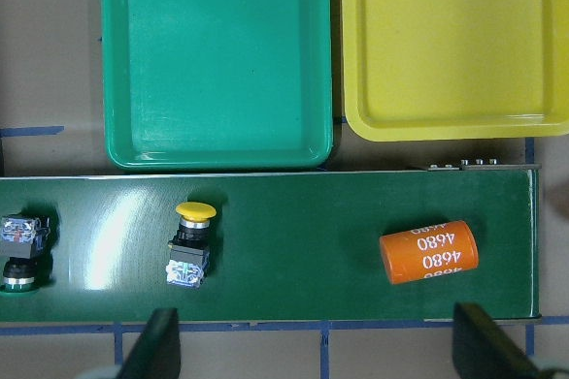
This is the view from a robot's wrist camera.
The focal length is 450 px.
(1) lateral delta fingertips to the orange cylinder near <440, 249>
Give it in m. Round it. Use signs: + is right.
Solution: 0.14
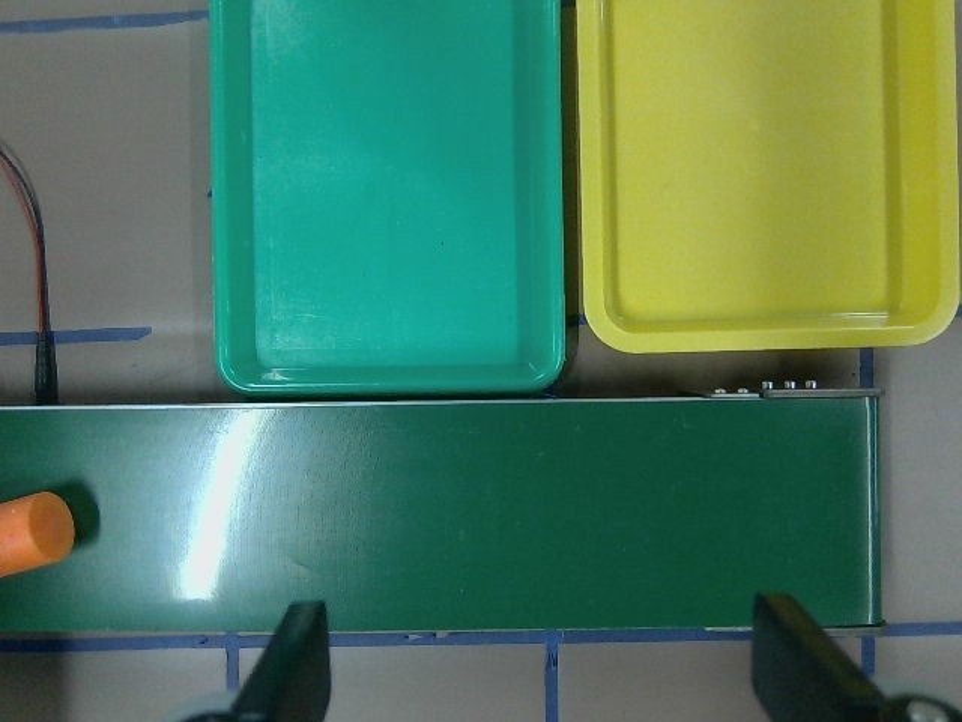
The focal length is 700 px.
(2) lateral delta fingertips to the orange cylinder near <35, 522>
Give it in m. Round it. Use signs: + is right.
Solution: -0.30
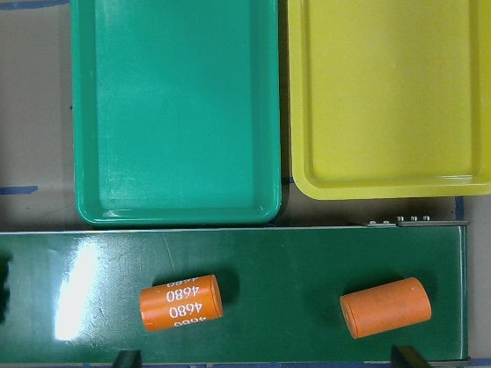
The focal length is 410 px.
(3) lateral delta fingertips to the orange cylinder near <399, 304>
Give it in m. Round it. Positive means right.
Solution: 0.16
